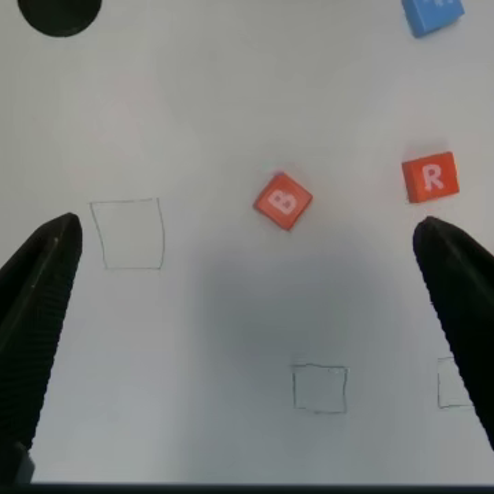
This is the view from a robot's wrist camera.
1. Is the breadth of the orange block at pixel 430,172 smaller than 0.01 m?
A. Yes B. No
B
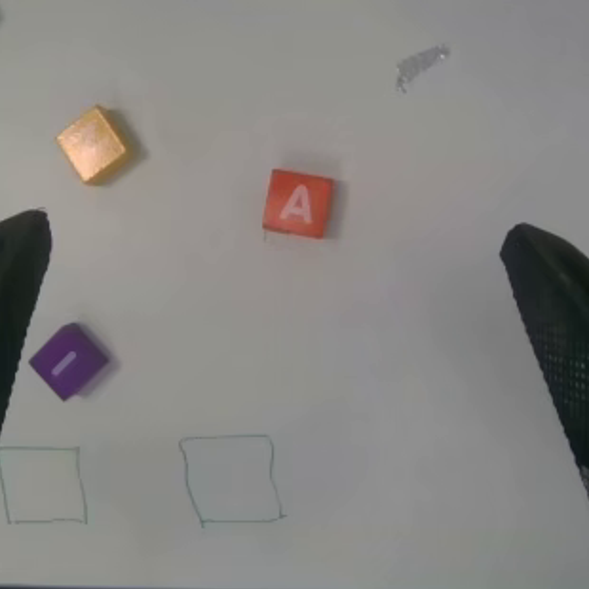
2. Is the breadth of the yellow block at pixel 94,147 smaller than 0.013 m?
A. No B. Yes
A
